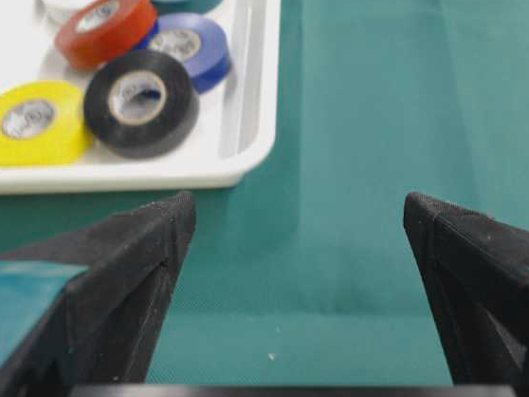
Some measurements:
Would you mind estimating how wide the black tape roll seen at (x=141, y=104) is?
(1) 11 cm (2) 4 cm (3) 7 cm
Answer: (3) 7 cm
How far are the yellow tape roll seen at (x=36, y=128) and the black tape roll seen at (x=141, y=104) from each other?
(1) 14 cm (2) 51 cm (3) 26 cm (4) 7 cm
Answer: (4) 7 cm
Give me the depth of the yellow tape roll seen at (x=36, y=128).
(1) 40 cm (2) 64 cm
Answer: (1) 40 cm
